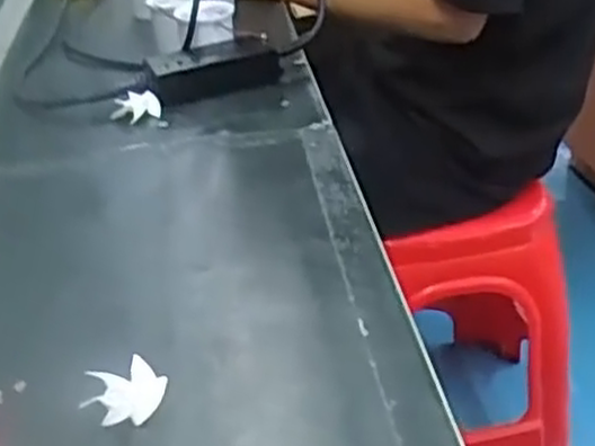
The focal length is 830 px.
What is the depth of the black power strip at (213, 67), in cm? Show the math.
Edge pixels: (147, 85), (279, 56)
True span ≈ 12.2 cm
Apparent span = sqrt((279 - 147)^2 + (85 - 56)^2) = 135 px
Distance = focal length * true span / apparent span = 830 * 12.2 / 135 = 75.0 cm
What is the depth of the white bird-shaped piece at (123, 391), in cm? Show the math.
Edge pixels: (80, 403), (161, 403)
True span ≈ 4.1 cm
Apparent span = 161 - 80 = 81 px
Distance = focal length * true span / apparent span = 830 * 4.1 / 81 = 42.0 cm
